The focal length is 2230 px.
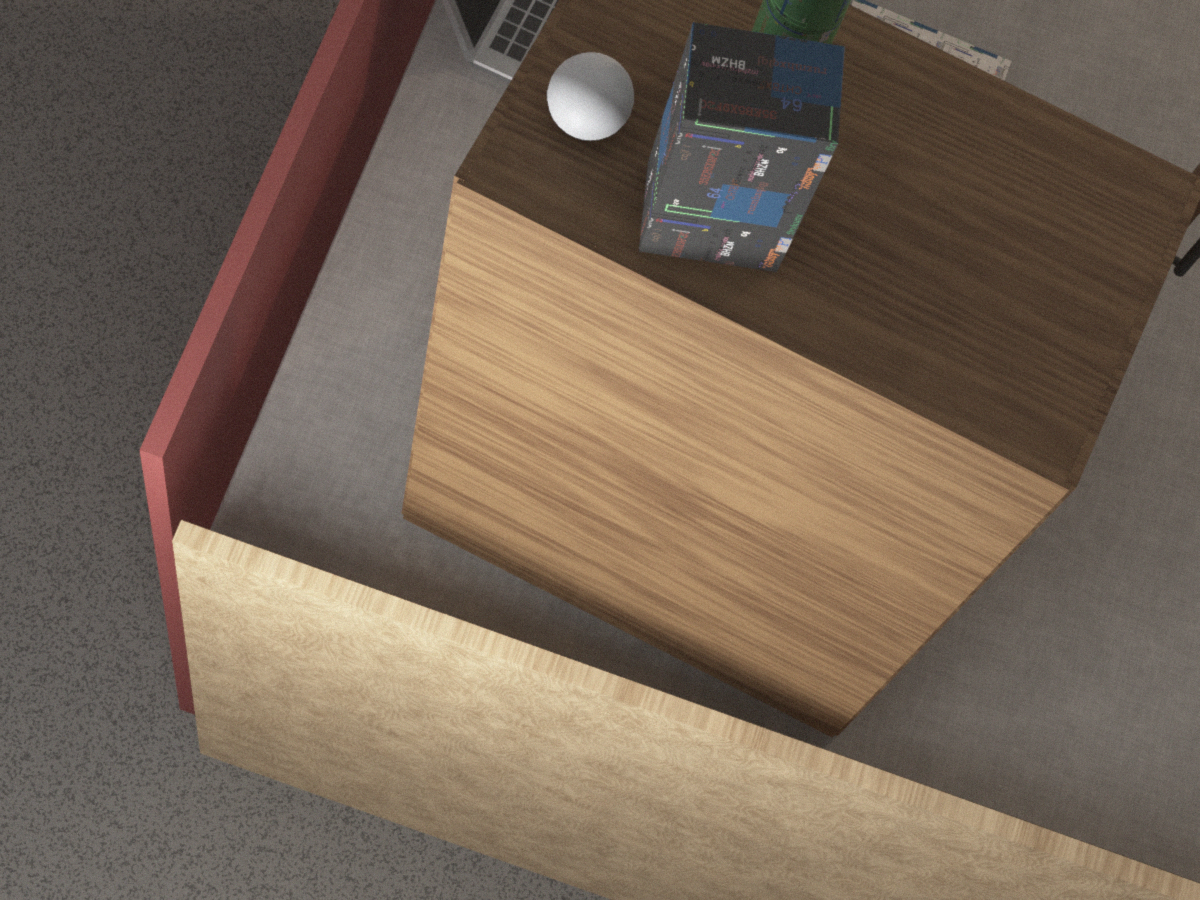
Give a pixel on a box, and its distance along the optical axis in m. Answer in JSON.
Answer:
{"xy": [741, 146], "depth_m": 1.316}

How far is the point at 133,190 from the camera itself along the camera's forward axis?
9.475 ft

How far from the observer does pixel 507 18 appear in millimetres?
2257

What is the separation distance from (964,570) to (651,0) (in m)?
0.46

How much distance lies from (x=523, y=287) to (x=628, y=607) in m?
0.52

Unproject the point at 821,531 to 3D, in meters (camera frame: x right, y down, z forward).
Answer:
(0.165, 0.061, 1.663)

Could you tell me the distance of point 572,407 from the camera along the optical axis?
1.68 metres

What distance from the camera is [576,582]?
1998mm

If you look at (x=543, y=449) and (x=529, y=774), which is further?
(x=529, y=774)

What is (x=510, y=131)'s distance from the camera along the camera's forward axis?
1.47 meters

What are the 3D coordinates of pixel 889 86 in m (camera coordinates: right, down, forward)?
(0.198, -0.249, 1.526)

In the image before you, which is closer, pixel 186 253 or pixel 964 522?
pixel 964 522

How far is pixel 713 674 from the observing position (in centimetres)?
204.2

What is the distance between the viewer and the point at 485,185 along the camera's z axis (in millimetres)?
1457

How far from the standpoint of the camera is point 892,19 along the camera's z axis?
2.32 metres

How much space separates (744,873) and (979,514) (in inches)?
35.51

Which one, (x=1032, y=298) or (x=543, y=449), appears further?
(x=543, y=449)

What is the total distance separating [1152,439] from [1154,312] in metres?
0.14
